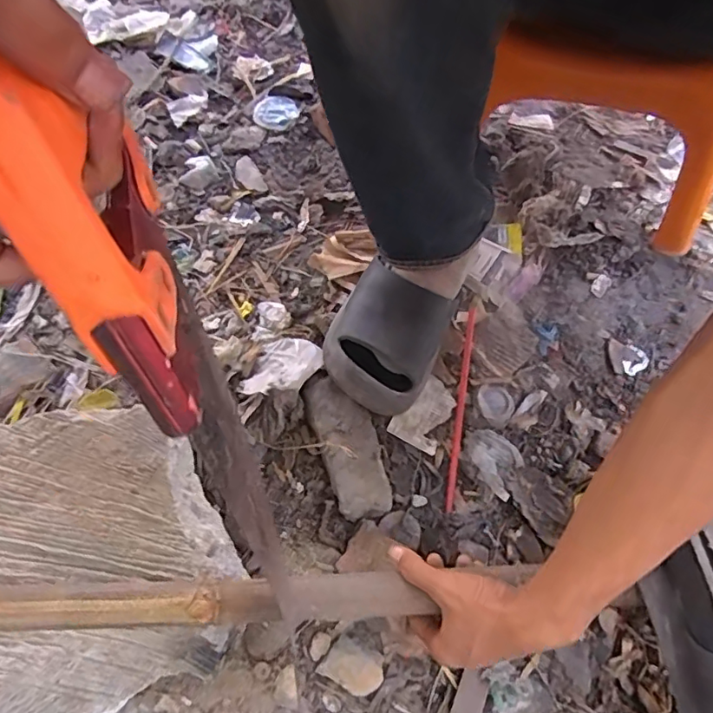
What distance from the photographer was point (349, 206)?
2.343 ft

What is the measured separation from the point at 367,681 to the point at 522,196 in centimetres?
56.3

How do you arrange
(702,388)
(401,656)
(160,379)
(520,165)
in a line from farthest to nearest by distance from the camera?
1. (520,165)
2. (401,656)
3. (702,388)
4. (160,379)

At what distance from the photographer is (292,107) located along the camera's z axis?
796 millimetres

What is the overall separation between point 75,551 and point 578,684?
48.5 cm

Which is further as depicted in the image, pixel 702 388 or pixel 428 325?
pixel 428 325

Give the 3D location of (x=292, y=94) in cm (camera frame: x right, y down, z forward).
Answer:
(-9.5, -39.1, 80.7)

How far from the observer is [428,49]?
281mm

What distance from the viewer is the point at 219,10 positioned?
0.92 m

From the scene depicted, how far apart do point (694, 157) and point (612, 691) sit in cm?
52.3

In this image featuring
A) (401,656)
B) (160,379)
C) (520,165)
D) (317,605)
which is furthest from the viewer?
(520,165)

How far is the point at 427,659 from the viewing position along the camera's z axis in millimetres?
512

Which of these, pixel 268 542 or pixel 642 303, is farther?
pixel 642 303

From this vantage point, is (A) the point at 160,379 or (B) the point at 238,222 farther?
(B) the point at 238,222

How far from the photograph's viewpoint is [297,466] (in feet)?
1.90

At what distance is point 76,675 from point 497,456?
44.3 centimetres

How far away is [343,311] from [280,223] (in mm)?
190

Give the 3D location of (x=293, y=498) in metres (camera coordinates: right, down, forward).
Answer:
(-0.066, 0.150, 0.570)

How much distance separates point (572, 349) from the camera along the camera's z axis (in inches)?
23.90

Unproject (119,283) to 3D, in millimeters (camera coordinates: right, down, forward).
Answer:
(-84, -26, 192)

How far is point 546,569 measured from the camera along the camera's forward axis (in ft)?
1.29

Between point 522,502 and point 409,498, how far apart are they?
0.12m

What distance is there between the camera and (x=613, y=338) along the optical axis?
2.002 feet
